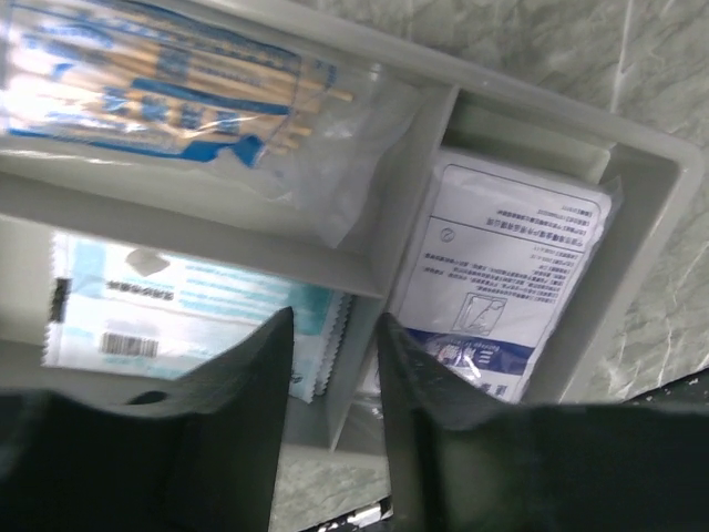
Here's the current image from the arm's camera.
Identify whichever of the cotton swab packet at (167, 83) and the point at (28, 161) lies farther from the camera.
point at (28, 161)
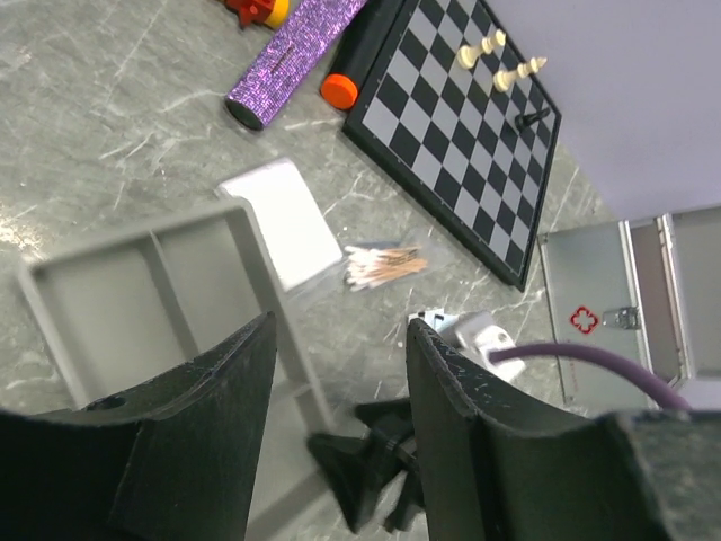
Identify whichever of the point at (203, 484) and the grey divided tray at (101, 282) lies farther from the camera.
grey divided tray at (101, 282)
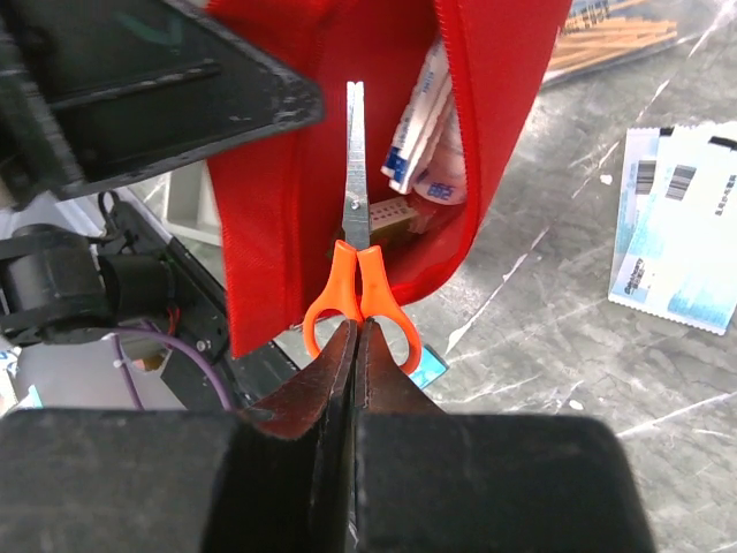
Identify whichever of the open pouch at (495, 69) and the point at (636, 233) lies farther from the camera.
point at (636, 233)
